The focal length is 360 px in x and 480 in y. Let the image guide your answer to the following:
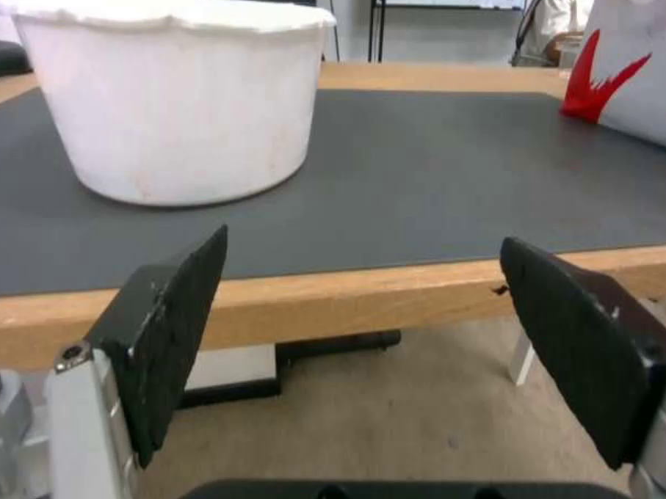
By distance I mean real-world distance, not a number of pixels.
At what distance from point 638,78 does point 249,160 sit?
1.506ft

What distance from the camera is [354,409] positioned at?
1.134 m

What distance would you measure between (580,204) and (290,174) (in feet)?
0.825

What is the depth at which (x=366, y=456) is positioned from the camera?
102.7 cm

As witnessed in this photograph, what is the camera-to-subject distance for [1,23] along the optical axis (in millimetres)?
656

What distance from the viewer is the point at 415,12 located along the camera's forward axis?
2820 millimetres

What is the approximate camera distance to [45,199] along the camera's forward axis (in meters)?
0.262

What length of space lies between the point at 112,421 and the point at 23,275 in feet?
0.609

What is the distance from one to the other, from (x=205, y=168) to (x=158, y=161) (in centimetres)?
3.0

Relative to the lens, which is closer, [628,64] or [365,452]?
[628,64]

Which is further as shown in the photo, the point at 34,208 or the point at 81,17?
the point at 34,208

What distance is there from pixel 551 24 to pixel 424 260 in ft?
7.101

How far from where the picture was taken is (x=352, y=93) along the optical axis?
0.546m

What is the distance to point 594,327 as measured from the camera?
0.278ft

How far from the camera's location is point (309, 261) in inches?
8.89

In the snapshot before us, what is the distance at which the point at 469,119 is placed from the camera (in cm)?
47.6

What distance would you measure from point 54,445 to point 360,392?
117.4 centimetres

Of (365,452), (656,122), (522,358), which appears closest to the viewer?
(656,122)

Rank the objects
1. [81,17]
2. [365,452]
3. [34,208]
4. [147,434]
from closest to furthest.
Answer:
[147,434], [81,17], [34,208], [365,452]

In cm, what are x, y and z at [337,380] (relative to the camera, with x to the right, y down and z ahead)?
(1.5, 33.3, 121.1)

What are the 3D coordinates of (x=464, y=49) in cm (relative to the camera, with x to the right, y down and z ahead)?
(112.1, -128.1, 301.5)

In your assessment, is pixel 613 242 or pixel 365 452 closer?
pixel 613 242

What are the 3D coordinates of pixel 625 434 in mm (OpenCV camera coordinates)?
(64, 31, 77)
